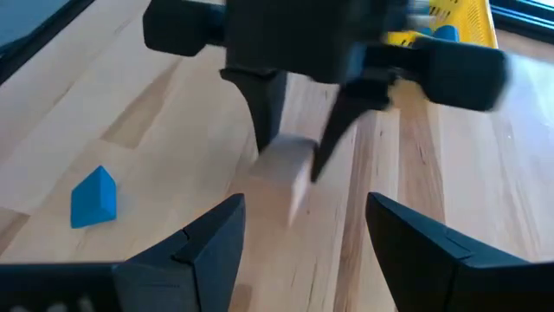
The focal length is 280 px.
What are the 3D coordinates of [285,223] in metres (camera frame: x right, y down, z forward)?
(0.001, 0.052, 0.220)

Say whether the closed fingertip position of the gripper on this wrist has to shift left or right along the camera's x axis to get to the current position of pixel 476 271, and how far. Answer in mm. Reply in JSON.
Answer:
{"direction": "right", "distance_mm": 26}

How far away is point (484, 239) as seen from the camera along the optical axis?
0.787ft

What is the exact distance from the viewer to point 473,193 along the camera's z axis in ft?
0.861

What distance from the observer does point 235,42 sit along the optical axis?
0.097m

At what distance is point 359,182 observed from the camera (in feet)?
0.819

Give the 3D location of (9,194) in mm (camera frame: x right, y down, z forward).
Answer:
(-194, 27, 198)

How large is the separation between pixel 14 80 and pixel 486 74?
35.2 cm

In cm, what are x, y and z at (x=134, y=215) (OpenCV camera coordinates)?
(-10.9, 4.3, 20.5)

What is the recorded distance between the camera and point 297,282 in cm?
20.0

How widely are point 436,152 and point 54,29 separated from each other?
40.6 cm

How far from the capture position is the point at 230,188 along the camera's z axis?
22.8 centimetres

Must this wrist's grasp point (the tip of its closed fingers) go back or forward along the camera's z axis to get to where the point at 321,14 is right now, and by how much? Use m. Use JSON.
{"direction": "back", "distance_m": 0.022}

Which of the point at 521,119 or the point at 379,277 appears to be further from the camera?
the point at 521,119

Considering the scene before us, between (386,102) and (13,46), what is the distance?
337 mm

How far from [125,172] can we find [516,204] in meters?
0.349

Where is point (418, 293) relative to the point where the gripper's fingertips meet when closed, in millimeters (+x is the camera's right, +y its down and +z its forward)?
(24, 17, -37)

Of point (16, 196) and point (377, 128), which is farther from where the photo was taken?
point (377, 128)

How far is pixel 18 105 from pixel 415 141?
0.361 metres

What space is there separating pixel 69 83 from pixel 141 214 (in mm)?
150

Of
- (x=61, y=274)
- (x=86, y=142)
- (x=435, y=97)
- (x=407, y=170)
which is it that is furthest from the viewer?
(x=407, y=170)

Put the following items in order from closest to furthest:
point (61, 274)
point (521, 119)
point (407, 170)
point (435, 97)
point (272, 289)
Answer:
point (61, 274) < point (435, 97) < point (272, 289) < point (407, 170) < point (521, 119)

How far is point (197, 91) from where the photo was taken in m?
0.274

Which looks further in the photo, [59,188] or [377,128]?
[377,128]

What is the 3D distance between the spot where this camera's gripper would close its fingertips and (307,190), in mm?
129

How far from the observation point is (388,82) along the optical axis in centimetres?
15.6

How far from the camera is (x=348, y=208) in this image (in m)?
0.235
